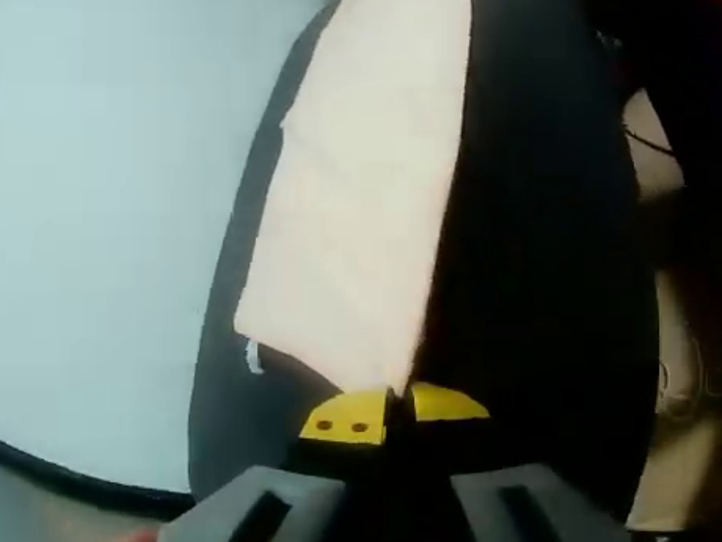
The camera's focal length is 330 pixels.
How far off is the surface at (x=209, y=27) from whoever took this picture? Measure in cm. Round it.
Approximately 62 cm.
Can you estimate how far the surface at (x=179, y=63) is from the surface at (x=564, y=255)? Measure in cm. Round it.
Approximately 84 cm.
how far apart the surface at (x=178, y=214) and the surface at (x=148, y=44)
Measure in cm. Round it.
Approximately 43 cm.
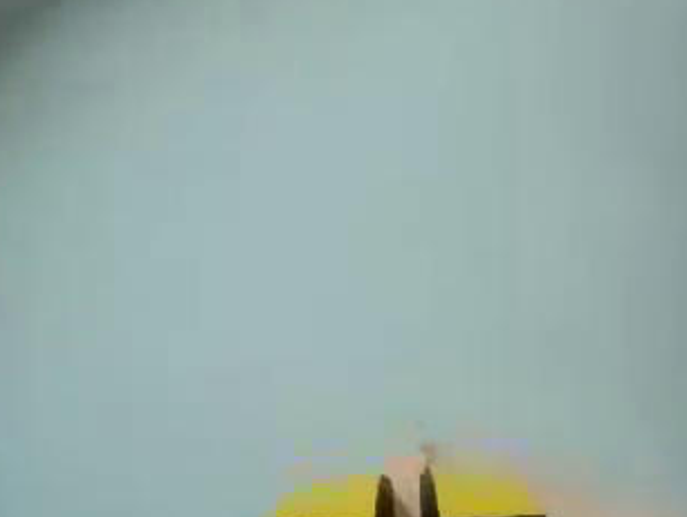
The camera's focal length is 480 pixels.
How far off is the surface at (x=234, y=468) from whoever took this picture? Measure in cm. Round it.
Approximately 52 cm.
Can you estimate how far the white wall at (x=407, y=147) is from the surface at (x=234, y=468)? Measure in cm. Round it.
Approximately 48 cm.
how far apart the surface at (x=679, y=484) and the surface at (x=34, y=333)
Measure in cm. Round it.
Approximately 93 cm.
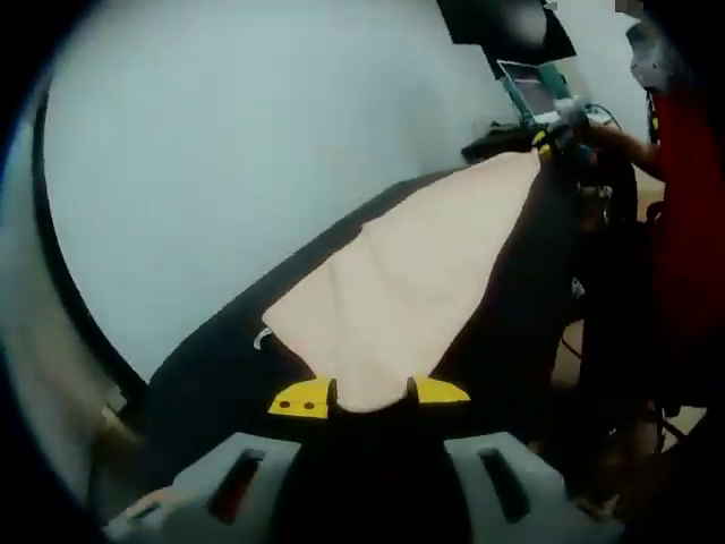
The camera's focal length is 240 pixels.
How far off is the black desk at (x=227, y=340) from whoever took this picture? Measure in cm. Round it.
Approximately 39 cm.
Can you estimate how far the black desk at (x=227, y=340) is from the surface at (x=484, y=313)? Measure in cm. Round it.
Approximately 43 cm.
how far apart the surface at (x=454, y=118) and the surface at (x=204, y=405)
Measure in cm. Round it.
Approximately 173 cm.
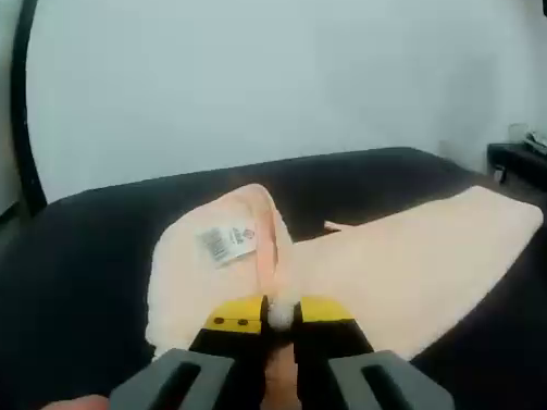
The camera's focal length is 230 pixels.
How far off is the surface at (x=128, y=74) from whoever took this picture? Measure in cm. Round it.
Approximately 41 cm.
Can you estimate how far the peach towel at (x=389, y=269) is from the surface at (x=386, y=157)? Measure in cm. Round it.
Approximately 45 cm.
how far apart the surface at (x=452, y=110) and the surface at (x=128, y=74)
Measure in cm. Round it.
Approximately 108 cm.
